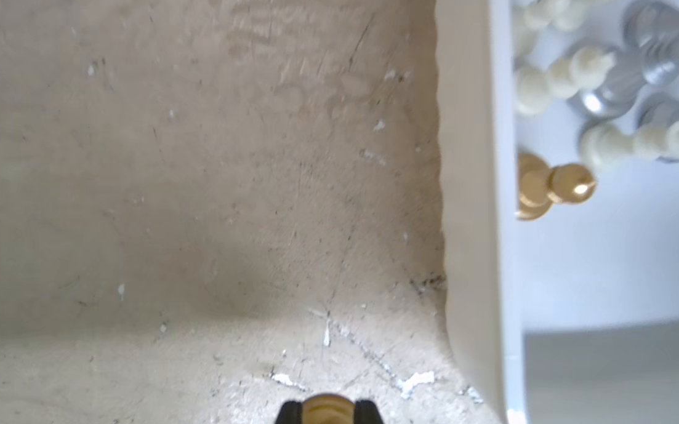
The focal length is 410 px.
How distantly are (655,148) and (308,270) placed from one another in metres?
0.146

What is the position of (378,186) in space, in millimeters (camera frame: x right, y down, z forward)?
(16, -10, 168)

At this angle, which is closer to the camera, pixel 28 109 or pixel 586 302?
pixel 28 109

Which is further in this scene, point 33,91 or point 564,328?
point 564,328

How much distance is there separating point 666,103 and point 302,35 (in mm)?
160

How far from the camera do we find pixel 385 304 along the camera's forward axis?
0.170 m

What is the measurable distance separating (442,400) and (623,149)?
124 millimetres

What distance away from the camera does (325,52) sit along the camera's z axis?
0.163 meters

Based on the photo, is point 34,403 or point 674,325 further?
point 674,325

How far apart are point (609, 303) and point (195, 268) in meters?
0.175

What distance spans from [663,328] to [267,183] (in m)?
0.183

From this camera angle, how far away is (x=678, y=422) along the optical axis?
0.530 ft

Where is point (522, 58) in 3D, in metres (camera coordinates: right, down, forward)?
(0.077, -0.061, 0.174)

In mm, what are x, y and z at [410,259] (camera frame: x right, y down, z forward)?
(29, 18, 171)

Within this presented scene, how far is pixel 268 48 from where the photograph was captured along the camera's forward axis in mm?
159

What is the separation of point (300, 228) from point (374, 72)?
6.6 centimetres

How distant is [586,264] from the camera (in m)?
0.182

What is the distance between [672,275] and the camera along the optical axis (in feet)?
0.620

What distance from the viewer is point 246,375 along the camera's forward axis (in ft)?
0.532

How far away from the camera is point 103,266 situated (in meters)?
0.152

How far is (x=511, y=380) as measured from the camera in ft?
0.354
